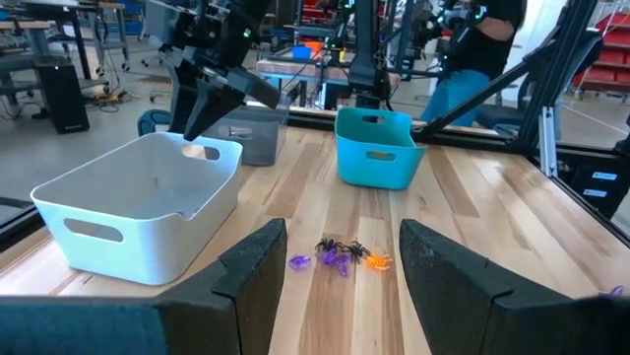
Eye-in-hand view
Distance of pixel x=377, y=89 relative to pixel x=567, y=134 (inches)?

144.4 in

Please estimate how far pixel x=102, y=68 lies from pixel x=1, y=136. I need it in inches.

56.7 in

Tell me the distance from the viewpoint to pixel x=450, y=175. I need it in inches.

23.1 in

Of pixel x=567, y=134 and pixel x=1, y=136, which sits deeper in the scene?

pixel x=567, y=134

